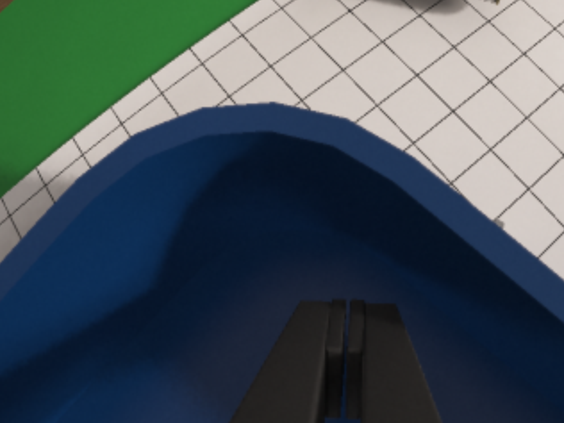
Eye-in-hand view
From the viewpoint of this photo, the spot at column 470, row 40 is 154 millimetres away.
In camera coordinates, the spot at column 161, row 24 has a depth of 173 millimetres.
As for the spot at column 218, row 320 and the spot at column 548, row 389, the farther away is the spot at column 218, row 320.
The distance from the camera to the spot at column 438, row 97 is 150 millimetres.
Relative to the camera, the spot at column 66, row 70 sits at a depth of 174 millimetres.
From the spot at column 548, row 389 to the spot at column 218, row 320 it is 79 millimetres.
